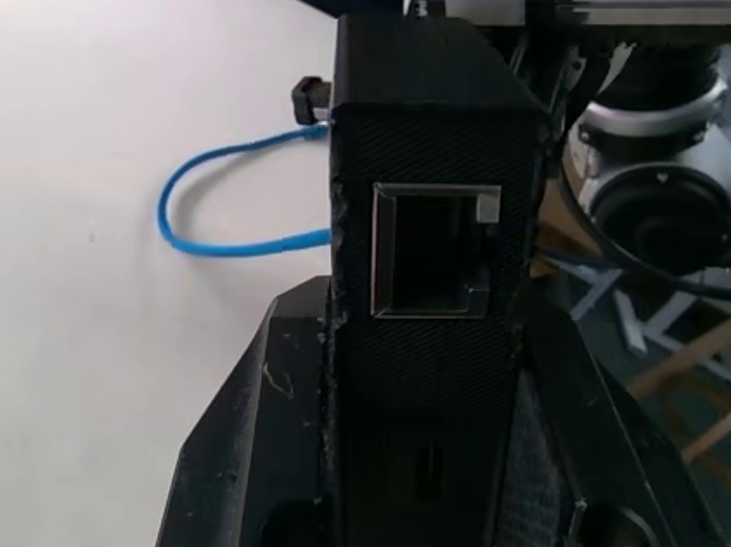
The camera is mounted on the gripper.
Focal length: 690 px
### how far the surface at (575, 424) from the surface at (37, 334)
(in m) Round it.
0.24 m

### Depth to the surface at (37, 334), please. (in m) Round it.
0.26 m

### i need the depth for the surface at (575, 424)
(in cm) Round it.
7 cm

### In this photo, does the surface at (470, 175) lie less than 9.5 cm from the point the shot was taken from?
yep

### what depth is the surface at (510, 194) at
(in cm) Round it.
7 cm

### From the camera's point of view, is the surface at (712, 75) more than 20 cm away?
yep

